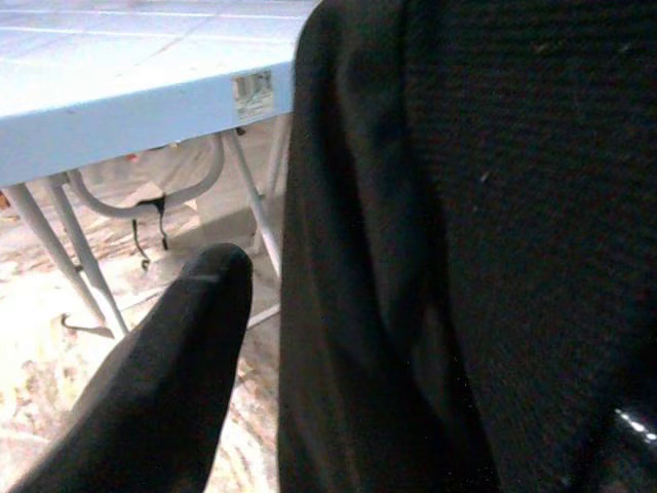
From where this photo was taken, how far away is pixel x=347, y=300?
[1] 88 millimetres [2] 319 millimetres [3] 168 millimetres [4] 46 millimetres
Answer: [1]
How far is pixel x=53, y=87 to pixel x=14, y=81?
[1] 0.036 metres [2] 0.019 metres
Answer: [1]
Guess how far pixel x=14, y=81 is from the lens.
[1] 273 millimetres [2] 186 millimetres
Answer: [1]
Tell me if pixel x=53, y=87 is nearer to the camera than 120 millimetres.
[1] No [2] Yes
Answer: [1]
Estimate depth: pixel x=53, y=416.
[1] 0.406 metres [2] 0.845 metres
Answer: [2]
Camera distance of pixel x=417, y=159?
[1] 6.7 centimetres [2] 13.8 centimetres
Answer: [1]
